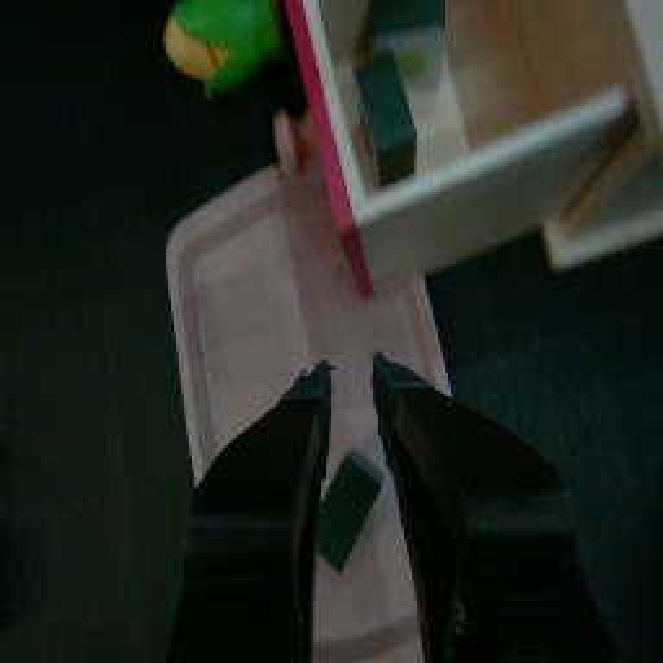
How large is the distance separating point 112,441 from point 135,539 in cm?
4.8

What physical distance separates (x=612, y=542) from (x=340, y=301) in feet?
0.55

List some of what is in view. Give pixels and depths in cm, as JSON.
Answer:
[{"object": "plate", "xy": [247, 389], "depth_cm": 24.0}]

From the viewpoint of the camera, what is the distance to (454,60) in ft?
0.76

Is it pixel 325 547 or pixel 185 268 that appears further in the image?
pixel 185 268

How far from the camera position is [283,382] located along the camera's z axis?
0.24 m

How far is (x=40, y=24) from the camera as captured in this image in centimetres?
31.0

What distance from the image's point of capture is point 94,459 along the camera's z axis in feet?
0.83

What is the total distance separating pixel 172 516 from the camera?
0.24m

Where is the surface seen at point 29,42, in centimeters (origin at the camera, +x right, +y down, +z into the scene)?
(-23.3, -16.5, 31.0)

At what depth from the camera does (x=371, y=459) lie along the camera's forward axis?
0.22m

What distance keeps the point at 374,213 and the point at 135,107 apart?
22.8 cm

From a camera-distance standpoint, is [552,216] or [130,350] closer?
[552,216]

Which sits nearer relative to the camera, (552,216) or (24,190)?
(552,216)

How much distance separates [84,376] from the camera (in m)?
0.26

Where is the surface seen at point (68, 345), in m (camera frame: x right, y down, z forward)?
(-0.175, 0.008, 0.267)

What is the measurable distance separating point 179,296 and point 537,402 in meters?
0.21

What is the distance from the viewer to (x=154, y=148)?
0.28 meters
